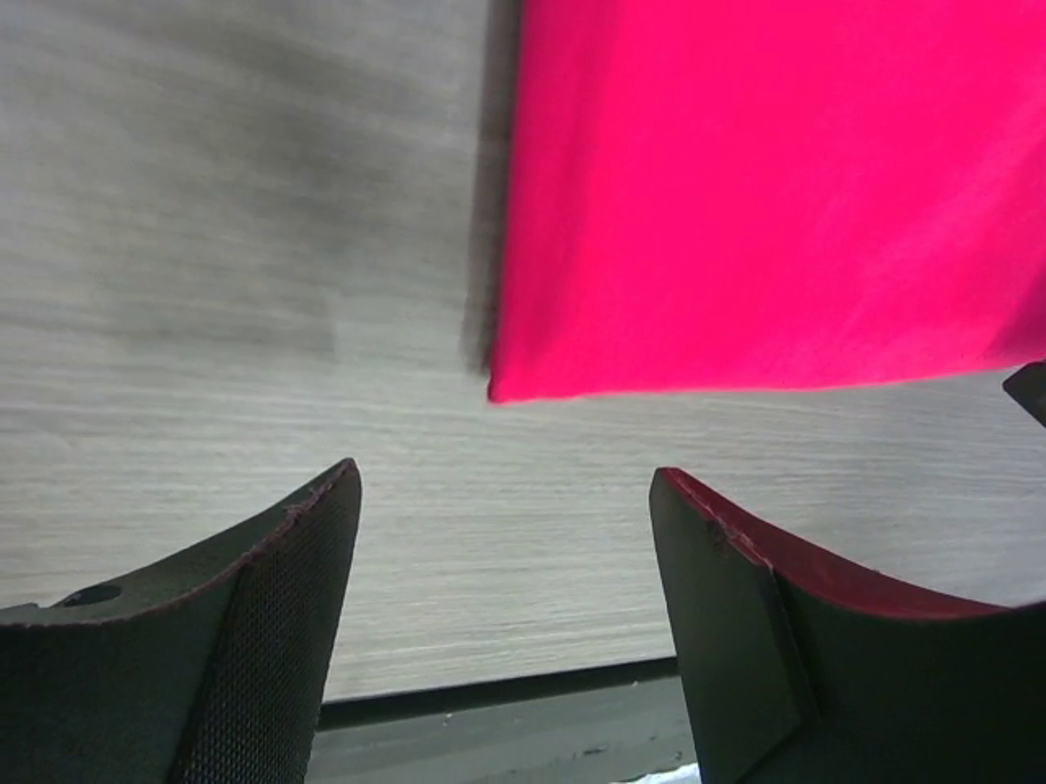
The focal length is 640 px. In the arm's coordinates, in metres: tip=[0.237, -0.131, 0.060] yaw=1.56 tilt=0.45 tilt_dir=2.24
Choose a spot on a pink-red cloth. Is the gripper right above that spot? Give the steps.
Pink-red cloth: pixel (768, 195)
Going straight down, the gripper lands at: (452, 370)
Offset right in the picture ~ 0.086 m
Offset up in the picture ~ 0.048 m
Picture right, in the arm's axes = (cos(yaw), sin(yaw)) = (cos(1.56), sin(1.56)) = (0.011, 1.000)
Picture up, in the arm's axes = (-sin(yaw), cos(yaw)) = (-1.000, 0.011)
Move = offset right * picture right + offset up * picture up = 0.086 * (0.011, 1.000) + 0.048 * (-1.000, 0.011) = (-0.047, 0.087) m
New position = tip + move = (0.237, -0.131) + (-0.047, 0.087) = (0.190, -0.044) m
Length of the move = sqrt((-0.047)**2 + 0.087**2) = 0.099 m
Lined up (within 0.02 m)? 0.099 >= 0.02, so no
